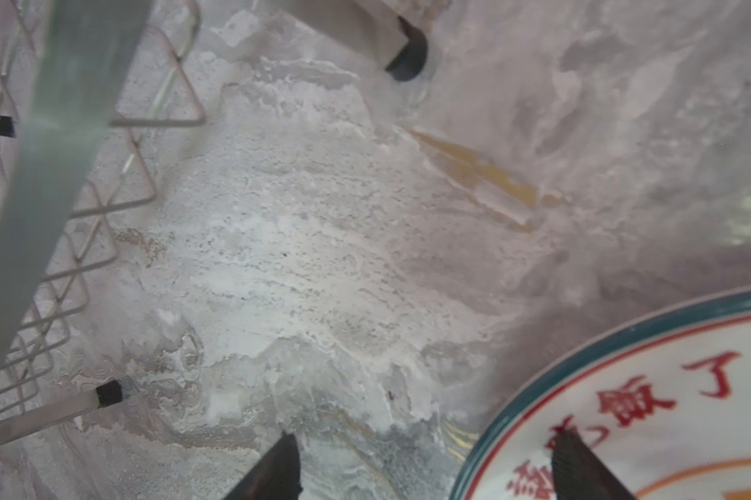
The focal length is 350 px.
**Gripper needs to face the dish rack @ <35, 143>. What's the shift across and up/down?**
left: 0.073 metres; up: 0.075 metres

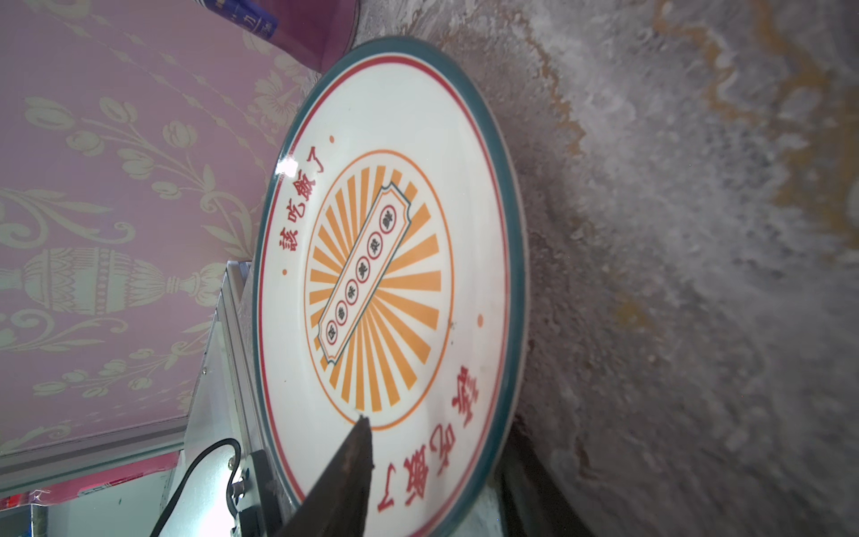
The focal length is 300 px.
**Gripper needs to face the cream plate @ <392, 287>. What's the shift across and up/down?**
left: 0.016 metres; up: 0.018 metres

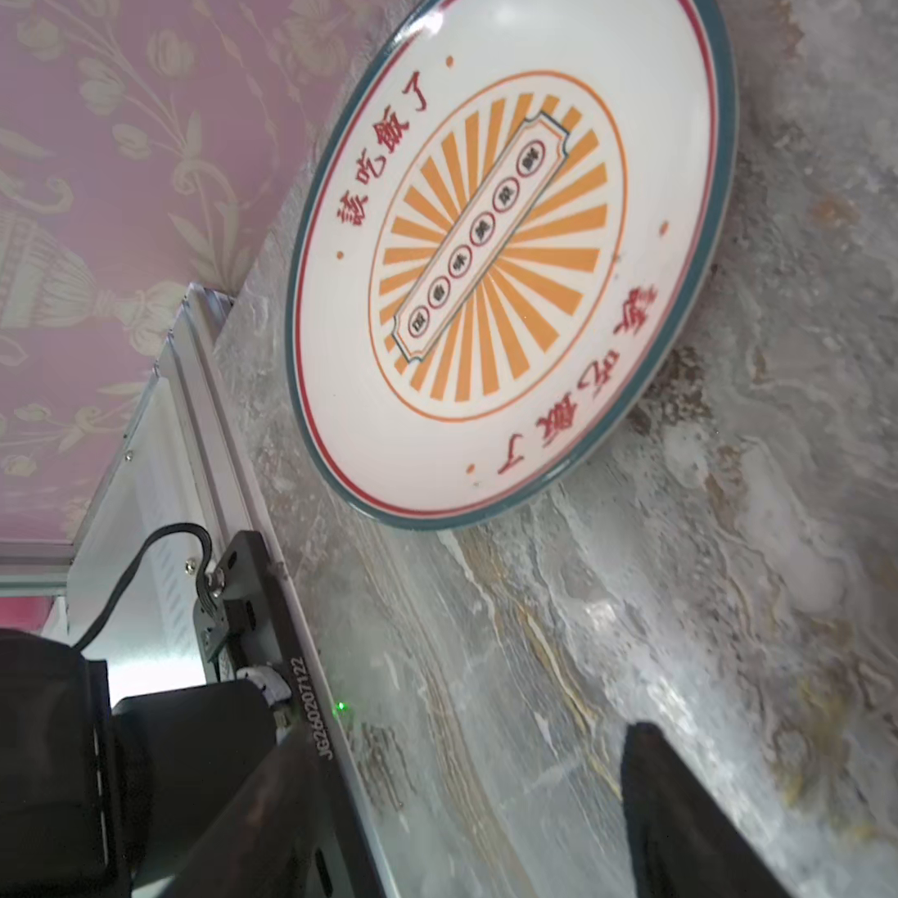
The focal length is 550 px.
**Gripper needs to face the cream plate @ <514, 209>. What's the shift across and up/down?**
right: 0.020 metres; up: 0.068 metres

